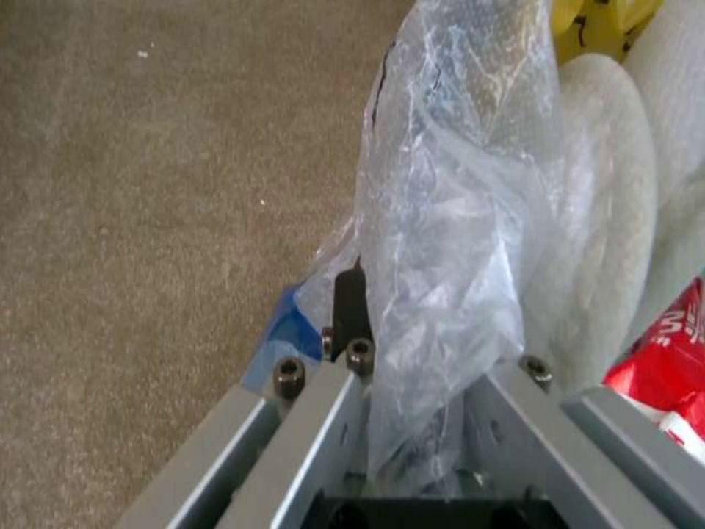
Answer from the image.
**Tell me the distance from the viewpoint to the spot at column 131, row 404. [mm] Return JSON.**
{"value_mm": 299}

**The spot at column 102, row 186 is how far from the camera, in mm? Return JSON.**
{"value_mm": 378}

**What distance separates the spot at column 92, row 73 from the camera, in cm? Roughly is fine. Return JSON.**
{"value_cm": 44}

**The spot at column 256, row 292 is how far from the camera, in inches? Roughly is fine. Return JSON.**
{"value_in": 15}

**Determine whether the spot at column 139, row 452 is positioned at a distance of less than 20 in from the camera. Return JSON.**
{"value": true}

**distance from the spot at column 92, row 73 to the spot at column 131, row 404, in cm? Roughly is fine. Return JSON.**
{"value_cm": 33}

